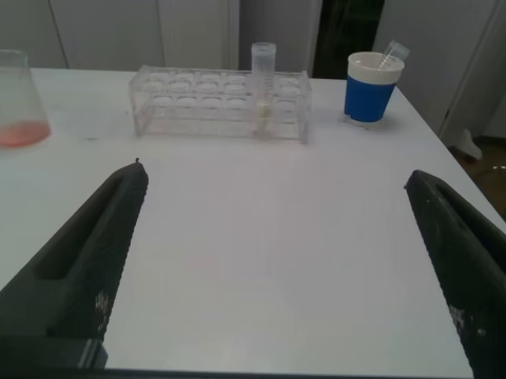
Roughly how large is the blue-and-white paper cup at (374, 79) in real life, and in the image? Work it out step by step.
Physical size ≈ 10.2 cm
Edges: (371, 122), (376, 53)
Size in pixels = √((376 − 371)² + (122 − 53)²) = 69 px
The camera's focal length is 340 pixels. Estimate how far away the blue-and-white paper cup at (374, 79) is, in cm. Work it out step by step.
Distance from the camera = focal length × physical size ÷ size in pixels = 340 × 10.2 ÷ 69 = 50.3 cm
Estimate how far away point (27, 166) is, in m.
0.42
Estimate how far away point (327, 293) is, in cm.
29.2
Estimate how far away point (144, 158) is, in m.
0.44
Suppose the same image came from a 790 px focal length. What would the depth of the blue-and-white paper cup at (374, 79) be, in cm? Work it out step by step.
Distance from the camera = focal length × physical size ÷ size in pixels = 790 × 10.2 ÷ 69 = 116.8 cm
